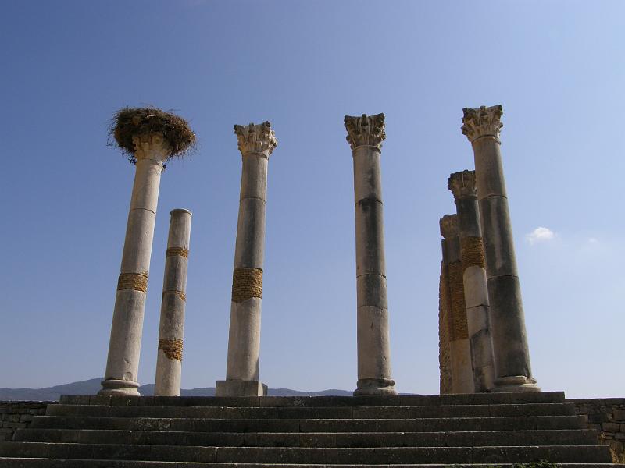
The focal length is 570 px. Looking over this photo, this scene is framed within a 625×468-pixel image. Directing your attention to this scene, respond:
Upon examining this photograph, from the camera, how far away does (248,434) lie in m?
10.5

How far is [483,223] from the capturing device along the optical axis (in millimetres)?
15672

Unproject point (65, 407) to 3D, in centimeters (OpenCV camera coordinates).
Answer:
(-552, 388, 1263)

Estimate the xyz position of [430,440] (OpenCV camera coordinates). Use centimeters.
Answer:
(211, 368, 1007)

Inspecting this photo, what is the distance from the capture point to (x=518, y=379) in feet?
44.8

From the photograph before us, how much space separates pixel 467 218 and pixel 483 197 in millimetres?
4355

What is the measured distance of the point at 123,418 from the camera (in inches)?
456

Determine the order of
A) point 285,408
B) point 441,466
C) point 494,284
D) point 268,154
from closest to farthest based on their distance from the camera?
point 441,466 < point 285,408 < point 494,284 < point 268,154

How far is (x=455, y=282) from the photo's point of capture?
71.7 feet

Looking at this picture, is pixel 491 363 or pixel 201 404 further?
pixel 491 363

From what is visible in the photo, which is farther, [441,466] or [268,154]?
[268,154]

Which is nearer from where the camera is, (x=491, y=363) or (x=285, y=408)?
(x=285, y=408)

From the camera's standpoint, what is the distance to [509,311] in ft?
47.2

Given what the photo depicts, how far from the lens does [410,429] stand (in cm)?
1063

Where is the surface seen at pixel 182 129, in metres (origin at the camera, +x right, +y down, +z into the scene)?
(-4.28, -3.43, 18.61)

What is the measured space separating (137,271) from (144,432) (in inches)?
247

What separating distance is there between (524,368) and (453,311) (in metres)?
7.61

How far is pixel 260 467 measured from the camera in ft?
30.9

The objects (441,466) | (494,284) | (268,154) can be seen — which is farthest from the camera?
(268,154)

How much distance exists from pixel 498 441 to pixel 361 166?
9.08m

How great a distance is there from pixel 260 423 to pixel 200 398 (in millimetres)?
1904

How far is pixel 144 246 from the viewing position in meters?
16.6

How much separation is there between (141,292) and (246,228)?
3498mm
